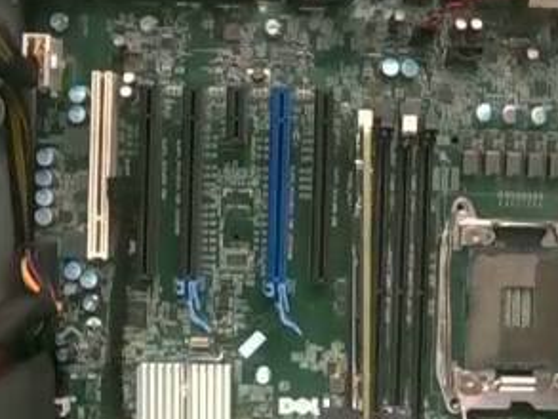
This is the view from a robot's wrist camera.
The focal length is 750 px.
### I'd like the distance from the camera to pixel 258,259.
36.0 cm

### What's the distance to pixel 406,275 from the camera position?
35.6 cm

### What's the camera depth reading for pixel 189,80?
35.9 cm

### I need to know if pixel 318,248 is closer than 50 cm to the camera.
Yep

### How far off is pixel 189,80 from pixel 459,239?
14.9 cm

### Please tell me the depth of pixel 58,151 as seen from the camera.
36.2 cm

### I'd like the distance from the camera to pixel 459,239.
35.2 cm

